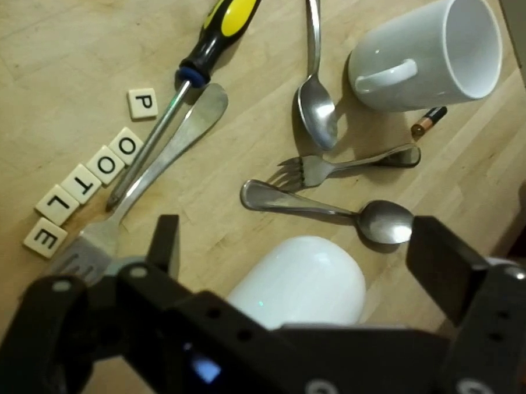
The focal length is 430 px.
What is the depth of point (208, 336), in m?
0.08
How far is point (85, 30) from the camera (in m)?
0.27
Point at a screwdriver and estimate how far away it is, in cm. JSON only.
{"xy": [230, 14], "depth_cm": 29.5}
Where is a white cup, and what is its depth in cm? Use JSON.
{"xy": [425, 61], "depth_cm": 31.2}
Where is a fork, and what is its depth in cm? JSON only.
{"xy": [303, 171], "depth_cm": 35.6}
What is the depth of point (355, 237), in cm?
39.2
